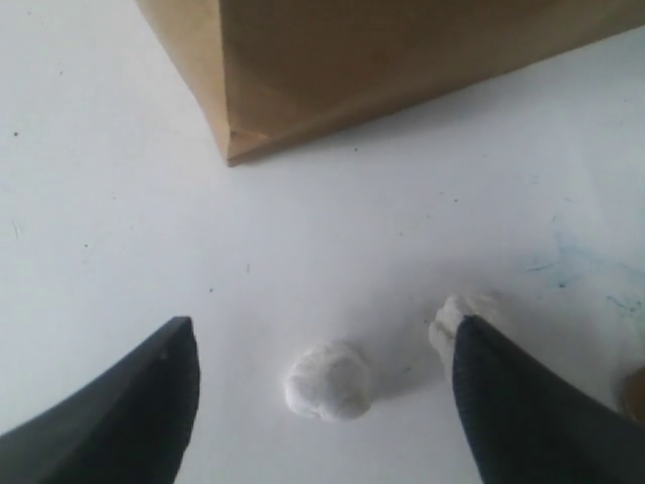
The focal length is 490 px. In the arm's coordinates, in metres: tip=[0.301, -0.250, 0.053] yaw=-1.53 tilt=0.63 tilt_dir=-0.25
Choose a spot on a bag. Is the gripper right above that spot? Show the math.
Bag: pixel (280, 73)
Where the gripper would land: (307, 350)
Error right in the picture ≈ -0.015 m
Error up in the picture ≈ 0.063 m
Picture right, in the arm's axes = (cos(yaw), sin(yaw)) = (cos(-1.53), sin(-1.53)) = (0.041, -0.999)
Picture up, in the arm's axes = (-sin(yaw), cos(yaw)) = (0.999, 0.041)
Move = error right · picture right + error up · picture up = -0.015 · (0.041, -0.999) + 0.063 · (0.999, 0.041) = (0.062, 0.018) m
Target = tip + move = (0.301, -0.250) + (0.062, 0.018) = (0.363, -0.232) m
Distance to move = √(0.062² + 0.018²) = 0.065 m
Lined up (within 0.02 m)? 0.065 ≥ 0.02, so no
